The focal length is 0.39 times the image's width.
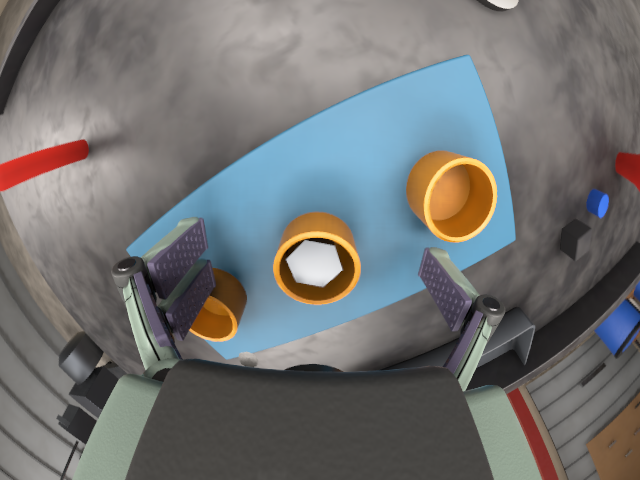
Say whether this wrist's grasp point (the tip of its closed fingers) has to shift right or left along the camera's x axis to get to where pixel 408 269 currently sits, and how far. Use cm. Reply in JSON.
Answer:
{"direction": "right", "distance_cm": 6.3}

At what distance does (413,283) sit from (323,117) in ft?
0.411

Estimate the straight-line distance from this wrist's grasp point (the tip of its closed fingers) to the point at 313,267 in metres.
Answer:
0.007

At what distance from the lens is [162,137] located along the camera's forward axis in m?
0.133

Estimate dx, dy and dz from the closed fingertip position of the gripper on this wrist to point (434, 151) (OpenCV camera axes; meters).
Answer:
(0.068, -0.061, -0.007)

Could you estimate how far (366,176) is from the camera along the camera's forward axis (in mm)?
134

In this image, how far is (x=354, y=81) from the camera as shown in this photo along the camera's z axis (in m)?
0.122

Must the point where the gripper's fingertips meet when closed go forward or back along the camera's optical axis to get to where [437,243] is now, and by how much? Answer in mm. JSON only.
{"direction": "forward", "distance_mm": 20}

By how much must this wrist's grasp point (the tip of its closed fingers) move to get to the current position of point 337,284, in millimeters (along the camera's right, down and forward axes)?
(13, 17, 12)

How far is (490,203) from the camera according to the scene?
0.366ft

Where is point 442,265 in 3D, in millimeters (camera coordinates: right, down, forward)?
(61, 13, 112)

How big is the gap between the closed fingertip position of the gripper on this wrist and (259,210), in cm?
4.5

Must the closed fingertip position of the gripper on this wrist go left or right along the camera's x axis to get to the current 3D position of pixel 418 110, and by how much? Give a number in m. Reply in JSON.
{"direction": "right", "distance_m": 0.057}

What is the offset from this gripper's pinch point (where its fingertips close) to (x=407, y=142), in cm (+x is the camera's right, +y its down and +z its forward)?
(5.1, -6.4, -0.8)

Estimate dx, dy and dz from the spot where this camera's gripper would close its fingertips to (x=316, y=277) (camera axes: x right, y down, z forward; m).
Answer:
(0.000, 0.012, 0.007)

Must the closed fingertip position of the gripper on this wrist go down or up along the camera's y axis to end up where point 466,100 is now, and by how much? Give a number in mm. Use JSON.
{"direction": "up", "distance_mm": 92}

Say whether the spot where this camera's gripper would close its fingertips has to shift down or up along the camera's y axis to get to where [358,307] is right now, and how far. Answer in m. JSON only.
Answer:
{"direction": "down", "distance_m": 0.040}

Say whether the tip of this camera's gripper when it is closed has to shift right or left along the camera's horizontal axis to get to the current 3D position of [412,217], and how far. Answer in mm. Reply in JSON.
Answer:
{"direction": "right", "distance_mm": 59}

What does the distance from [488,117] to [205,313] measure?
24.1 centimetres

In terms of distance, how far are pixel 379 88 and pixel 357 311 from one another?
15.0cm
